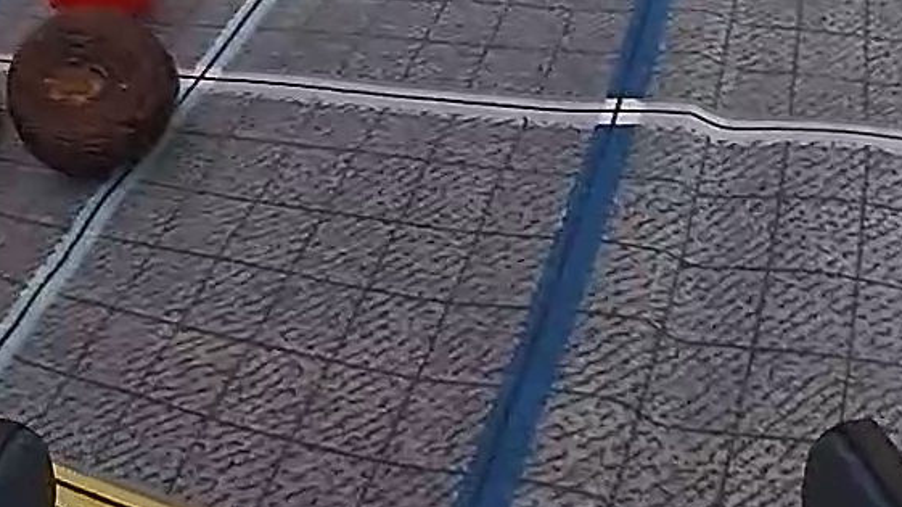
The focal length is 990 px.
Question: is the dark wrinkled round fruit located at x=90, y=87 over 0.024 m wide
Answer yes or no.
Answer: Yes

